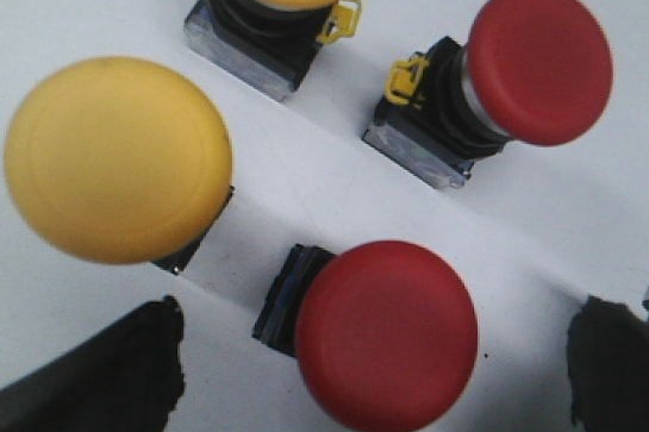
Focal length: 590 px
Input: Could you work out how far sideways the hand needs to shift to line up with the yellow button near column 120, row 156?
Output: Left by 4.7cm
Input: Work out how much the end effector should move sideways and vertically to point at the red button near column 387, row 317.
Output: Right by 0.2cm; up by 0.9cm
Input: I need the approach-axis distance from the fingertips to the yellow button near column 120, row 156.
Output: 0.7cm
